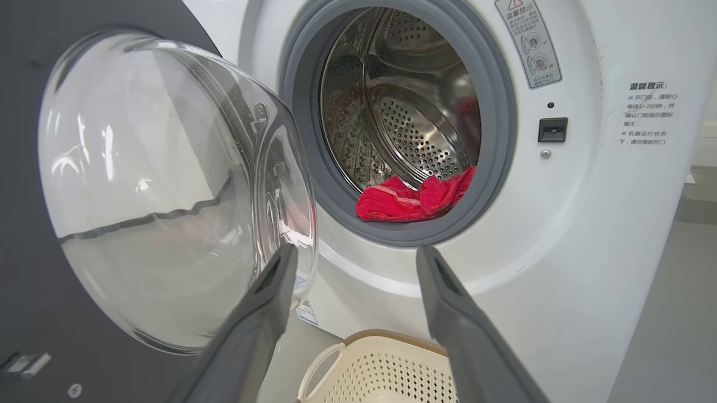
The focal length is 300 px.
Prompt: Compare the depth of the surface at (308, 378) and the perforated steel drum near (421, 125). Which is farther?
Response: The perforated steel drum near (421, 125) is the more distant one.

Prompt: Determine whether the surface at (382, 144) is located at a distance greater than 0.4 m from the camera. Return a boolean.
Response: true

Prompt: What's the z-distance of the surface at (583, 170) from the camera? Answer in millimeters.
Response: 272 mm, roughly.

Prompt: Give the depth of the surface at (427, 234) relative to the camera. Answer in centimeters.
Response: It's roughly 40.9 cm from the lens.

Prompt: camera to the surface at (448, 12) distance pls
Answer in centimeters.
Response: Close to 27.7 cm.

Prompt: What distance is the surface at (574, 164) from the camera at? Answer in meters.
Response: Its depth is about 0.277 m.

